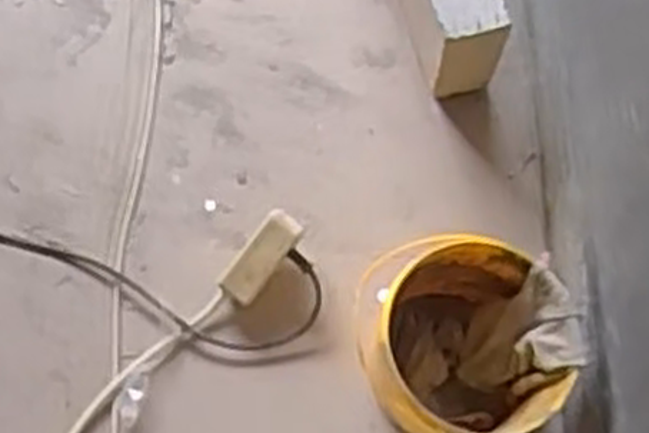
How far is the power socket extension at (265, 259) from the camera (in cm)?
122.9
